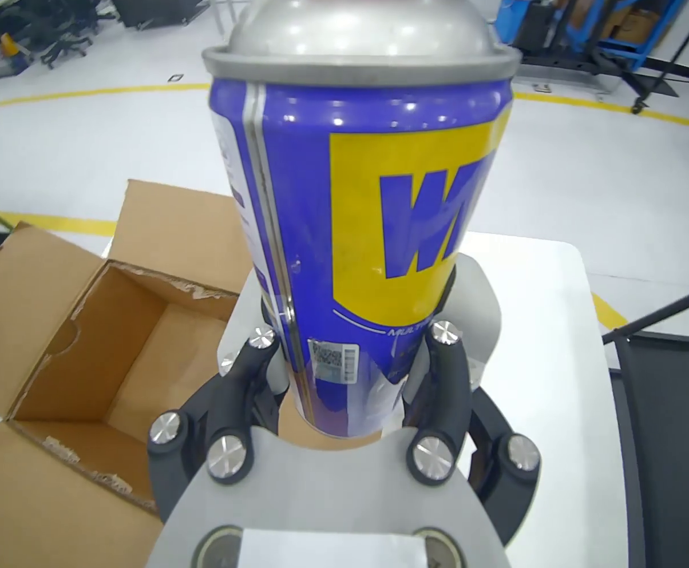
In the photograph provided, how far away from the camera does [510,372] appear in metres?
0.444

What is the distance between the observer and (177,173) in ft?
5.195

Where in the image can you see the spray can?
[353,205]

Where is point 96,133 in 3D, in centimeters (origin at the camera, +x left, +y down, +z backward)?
(186.8, -112.7, -185.0)

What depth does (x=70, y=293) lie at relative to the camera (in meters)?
0.350

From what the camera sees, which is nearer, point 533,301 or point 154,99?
point 533,301

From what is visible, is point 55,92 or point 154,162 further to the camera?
point 55,92

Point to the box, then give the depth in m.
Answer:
(59, 344), 0.341 m

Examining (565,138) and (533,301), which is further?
(565,138)

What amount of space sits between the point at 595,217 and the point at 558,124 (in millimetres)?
746

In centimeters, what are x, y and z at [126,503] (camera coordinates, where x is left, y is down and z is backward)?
(21.3, 21.5, -25.3)

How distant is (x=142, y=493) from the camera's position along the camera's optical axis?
0.270 meters

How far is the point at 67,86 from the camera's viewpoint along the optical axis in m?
2.320

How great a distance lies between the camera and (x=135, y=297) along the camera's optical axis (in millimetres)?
442

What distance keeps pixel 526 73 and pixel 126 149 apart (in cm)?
289.0

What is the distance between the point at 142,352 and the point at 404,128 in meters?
0.587

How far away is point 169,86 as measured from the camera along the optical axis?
2.097 metres

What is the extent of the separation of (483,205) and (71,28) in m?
4.886

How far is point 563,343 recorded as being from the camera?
45.7 centimetres
